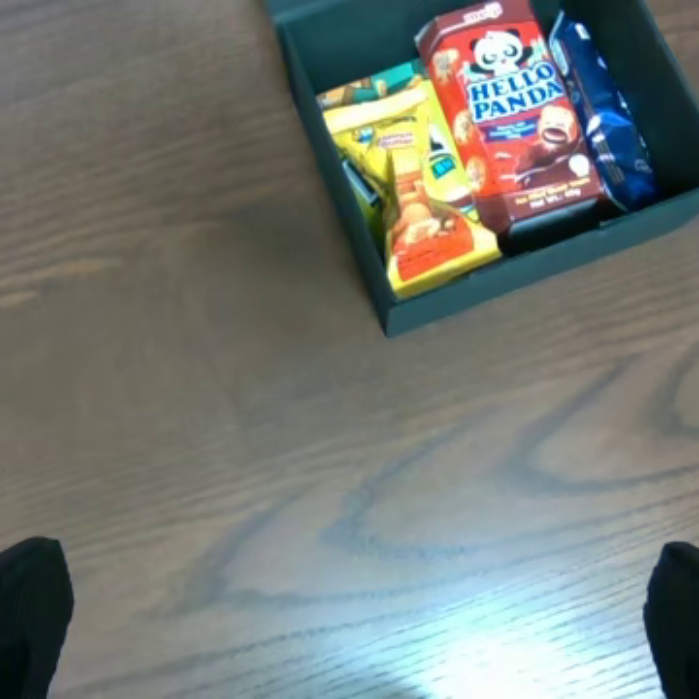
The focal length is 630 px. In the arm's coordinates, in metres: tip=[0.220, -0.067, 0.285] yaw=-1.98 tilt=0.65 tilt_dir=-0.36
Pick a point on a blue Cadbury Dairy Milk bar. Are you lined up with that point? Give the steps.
Blue Cadbury Dairy Milk bar: at (616, 144)
Going straight down, the gripper lands at: (369, 500)
Offset right in the image ≈ 0.149 m
Offset up in the image ≈ 0.213 m
Image right, in the arm's axes = (cos(yaw), sin(yaw)) = (cos(-1.98), sin(-1.98)) = (-0.398, -0.917)
Image up, in the arm's axes = (-sin(yaw), cos(yaw)) = (0.917, -0.398)
Move = offset right × image right + offset up × image up = 0.149 × (-0.398, -0.917) + 0.213 × (0.917, -0.398) = (0.136, -0.221) m
Goal = tip + move = (0.220, -0.067) + (0.136, -0.221) = (0.356, -0.288) m
Distance to move = √(0.136² + (-0.221)²) = 0.259 m
Lined up (within 0.02 m)? 0.259 ≥ 0.02, so no
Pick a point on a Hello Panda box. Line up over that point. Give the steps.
Hello Panda box: at (484, 47)
Going straight down, the gripper lands at: (369, 500)
Offset right in the image ≈ 0.069 m
Offset up in the image ≈ 0.271 m
Image right, in the arm's axes = (cos(yaw), sin(yaw)) = (cos(-1.98), sin(-1.98)) = (-0.398, -0.917)
Image up, in the arm's axes = (-sin(yaw), cos(yaw)) = (0.917, -0.398)
Move = offset right × image right + offset up × image up = 0.069 × (-0.398, -0.917) + 0.271 × (0.917, -0.398) = (0.221, -0.171) m
Goal = tip + move = (0.220, -0.067) + (0.221, -0.171) = (0.441, -0.238) m
Distance to move = √(0.221² + (-0.171)²) = 0.279 m
Already lined up (within 0.02 m)? 0.279 ≥ 0.02, so no
